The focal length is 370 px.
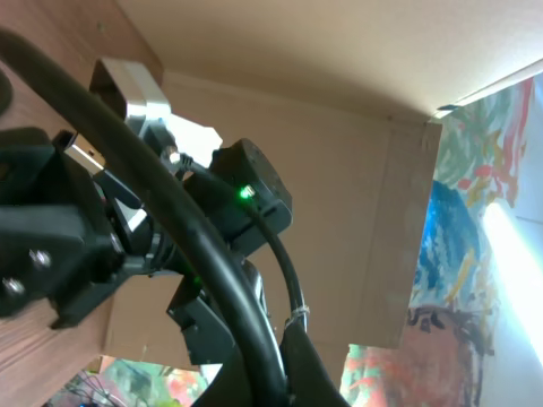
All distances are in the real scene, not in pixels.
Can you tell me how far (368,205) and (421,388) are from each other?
196.5 centimetres

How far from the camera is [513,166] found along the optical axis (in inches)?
87.07

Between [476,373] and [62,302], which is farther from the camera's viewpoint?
[476,373]

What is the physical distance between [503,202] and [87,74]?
2399mm

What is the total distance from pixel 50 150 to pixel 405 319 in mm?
988

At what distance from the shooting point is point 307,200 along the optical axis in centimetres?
97.9

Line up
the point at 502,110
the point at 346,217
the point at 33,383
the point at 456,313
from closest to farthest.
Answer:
the point at 33,383, the point at 346,217, the point at 502,110, the point at 456,313

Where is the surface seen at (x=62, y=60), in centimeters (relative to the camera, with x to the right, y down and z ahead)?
(-31.3, -21.5, 55.2)

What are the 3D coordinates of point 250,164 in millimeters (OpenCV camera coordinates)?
(-14, -25, 240)

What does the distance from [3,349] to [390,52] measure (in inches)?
31.36

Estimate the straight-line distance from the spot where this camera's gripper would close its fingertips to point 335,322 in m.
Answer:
0.946

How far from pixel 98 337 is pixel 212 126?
2.029 feet

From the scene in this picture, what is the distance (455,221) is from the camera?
7.394 feet

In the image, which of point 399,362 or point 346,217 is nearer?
point 346,217

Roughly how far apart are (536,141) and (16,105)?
2.613 meters

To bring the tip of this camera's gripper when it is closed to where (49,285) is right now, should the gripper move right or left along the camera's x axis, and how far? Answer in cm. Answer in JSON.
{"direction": "left", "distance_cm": 10.9}

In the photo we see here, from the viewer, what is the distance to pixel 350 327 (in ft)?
3.223

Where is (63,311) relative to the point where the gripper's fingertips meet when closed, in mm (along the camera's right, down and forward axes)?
(-111, 23, 100)

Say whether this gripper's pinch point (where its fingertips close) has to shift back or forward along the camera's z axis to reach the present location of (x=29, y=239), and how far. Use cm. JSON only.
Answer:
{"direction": "forward", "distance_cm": 6.5}

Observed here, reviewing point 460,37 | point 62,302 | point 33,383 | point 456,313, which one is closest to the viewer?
point 62,302

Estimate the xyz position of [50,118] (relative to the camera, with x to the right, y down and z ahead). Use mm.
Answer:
(-332, -128, 552)

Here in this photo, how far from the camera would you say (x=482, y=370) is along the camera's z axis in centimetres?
233.4

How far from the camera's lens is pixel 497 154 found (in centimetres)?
220.1

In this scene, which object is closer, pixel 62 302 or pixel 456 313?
pixel 62 302

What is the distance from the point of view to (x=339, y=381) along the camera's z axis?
98.9 cm

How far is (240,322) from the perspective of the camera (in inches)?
2.46

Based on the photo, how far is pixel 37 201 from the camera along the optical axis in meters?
0.202
